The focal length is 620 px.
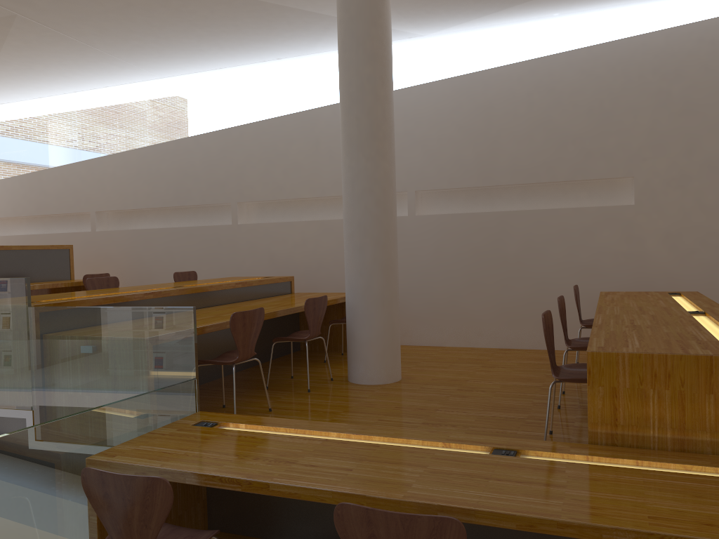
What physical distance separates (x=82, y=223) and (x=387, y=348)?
568cm

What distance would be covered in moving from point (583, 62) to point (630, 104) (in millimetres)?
602

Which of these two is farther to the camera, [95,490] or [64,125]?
[64,125]

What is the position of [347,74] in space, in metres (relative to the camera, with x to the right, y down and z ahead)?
(-0.09, -1.50, 4.77)

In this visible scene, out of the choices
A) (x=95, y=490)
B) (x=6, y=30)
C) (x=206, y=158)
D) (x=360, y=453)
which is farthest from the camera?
(x=206, y=158)

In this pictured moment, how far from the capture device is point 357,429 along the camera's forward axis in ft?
9.29

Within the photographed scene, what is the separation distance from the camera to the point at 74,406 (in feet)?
11.5

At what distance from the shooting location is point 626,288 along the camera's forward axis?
5831mm

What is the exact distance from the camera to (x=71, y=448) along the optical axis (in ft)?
8.40

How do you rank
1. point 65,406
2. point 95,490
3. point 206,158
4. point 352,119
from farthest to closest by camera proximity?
point 206,158 → point 352,119 → point 65,406 → point 95,490

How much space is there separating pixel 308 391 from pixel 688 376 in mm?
2792

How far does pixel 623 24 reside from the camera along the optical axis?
230 inches

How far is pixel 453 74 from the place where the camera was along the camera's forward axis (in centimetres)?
648

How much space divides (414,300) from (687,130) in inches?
119

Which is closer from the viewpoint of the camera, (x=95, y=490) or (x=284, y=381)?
(x=95, y=490)

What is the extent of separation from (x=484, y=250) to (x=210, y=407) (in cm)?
328

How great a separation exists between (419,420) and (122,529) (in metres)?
2.01

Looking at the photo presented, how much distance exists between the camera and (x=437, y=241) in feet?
21.3

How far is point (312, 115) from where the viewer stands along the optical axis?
6973mm

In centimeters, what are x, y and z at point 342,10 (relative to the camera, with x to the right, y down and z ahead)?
(-13, -199, 478)

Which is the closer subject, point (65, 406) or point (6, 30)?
point (65, 406)

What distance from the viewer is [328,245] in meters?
6.96

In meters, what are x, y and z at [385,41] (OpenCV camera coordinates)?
(0.20, -1.74, 4.77)
